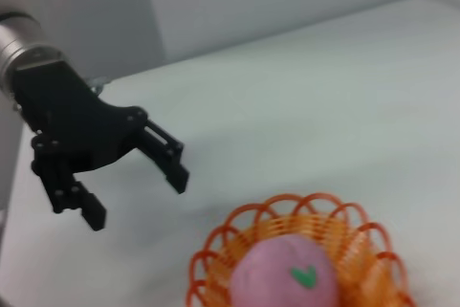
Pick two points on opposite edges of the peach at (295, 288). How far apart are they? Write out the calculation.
Actual span: about 6.0 cm
Edge pixels: (232, 301), (337, 280)
Apparent span = sqrt((337 - 232)^2 + (301 - 280)^2) = 107 px
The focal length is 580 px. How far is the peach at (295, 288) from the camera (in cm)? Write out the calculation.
Distance from the camera = focal length * actual span / apparent span = 580 * 6.0 / 107 = 32.5 cm
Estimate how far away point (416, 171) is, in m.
0.478
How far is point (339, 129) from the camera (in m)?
0.565
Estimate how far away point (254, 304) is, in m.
0.315
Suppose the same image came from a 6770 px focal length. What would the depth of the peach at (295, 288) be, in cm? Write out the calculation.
Distance from the camera = focal length * actual span / apparent span = 6770 * 6.0 / 107 = 379.6 cm
